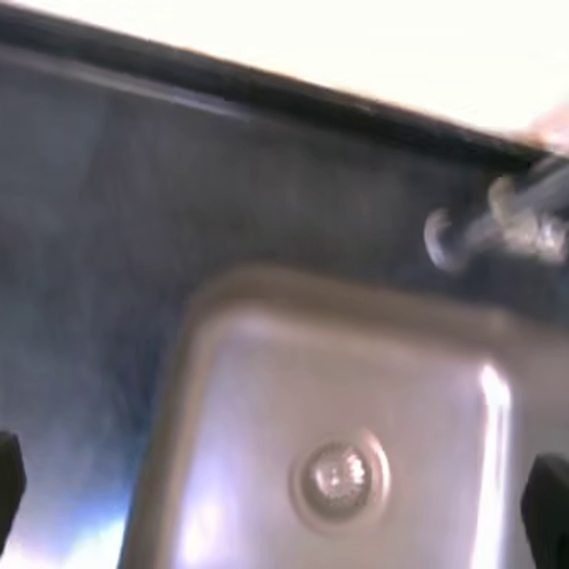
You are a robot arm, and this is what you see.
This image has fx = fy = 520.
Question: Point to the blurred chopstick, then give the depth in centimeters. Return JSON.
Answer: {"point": null, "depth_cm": null}

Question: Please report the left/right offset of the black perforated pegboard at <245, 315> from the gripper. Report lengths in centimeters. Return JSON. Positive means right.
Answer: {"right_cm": null}

